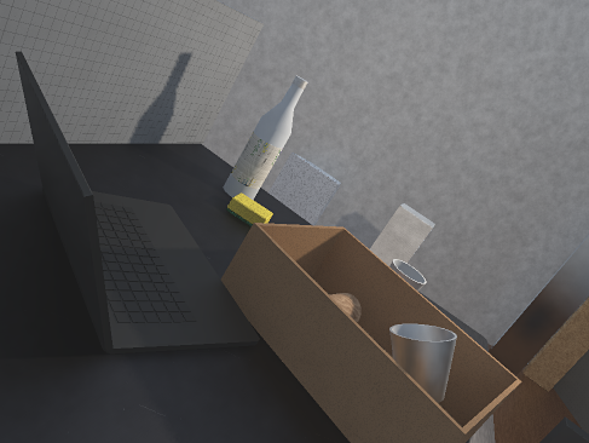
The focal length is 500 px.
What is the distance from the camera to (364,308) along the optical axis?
910 mm

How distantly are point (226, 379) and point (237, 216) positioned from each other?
1.556ft

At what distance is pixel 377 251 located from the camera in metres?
2.659

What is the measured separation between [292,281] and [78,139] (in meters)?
0.532

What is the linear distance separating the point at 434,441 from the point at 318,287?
221mm

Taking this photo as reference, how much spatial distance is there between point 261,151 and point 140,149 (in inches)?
10.54

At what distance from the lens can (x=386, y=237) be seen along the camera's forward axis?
8.634 feet

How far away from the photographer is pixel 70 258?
62.2 centimetres

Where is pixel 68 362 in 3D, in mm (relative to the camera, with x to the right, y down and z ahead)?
(-230, 143, 501)

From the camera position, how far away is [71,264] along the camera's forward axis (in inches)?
24.51

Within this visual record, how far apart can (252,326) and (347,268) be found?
26.6 cm

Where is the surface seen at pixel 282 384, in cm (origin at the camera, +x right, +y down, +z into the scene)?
(-1.6, 21.2, 65.7)

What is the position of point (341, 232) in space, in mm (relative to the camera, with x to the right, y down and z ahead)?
(88, 21, 942)

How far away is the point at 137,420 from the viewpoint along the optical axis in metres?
0.489

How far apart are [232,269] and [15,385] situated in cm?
35.9

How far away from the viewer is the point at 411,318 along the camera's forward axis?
0.857m

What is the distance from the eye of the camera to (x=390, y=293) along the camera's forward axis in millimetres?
882

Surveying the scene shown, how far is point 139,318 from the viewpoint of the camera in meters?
0.593
